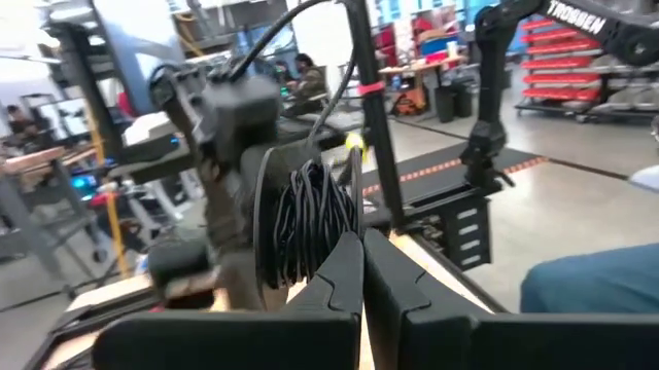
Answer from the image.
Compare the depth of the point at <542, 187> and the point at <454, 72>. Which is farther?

The point at <454, 72>.

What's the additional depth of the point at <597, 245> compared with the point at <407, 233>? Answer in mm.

About 957 millimeters.

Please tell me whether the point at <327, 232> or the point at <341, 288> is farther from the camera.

The point at <327, 232>.

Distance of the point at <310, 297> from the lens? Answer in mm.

About 62 millimeters.

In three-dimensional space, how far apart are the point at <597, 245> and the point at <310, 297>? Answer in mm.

About 2160 millimeters.

